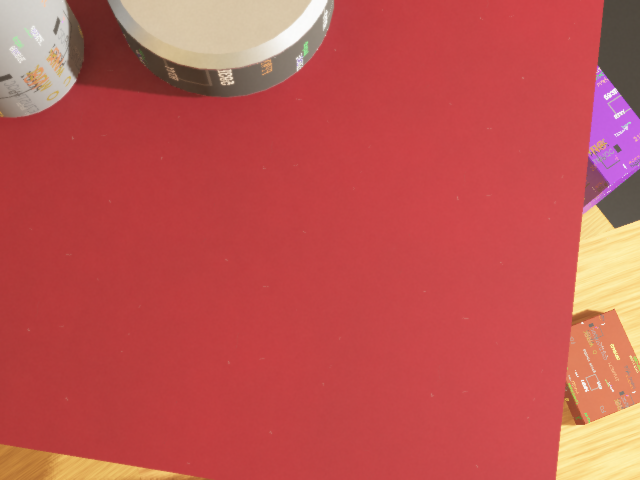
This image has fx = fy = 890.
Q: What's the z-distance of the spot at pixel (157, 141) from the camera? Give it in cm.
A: 34.1 centimeters
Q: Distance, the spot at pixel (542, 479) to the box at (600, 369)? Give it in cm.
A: 53.1 centimeters
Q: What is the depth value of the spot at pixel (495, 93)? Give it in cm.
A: 34.6 centimeters
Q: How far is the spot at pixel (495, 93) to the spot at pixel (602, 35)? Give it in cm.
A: 151.0 centimeters
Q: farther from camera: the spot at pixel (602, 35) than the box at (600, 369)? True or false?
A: true
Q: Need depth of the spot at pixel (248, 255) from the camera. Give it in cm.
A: 33.1 centimeters
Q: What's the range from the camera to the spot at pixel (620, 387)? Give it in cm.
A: 81.1 centimeters
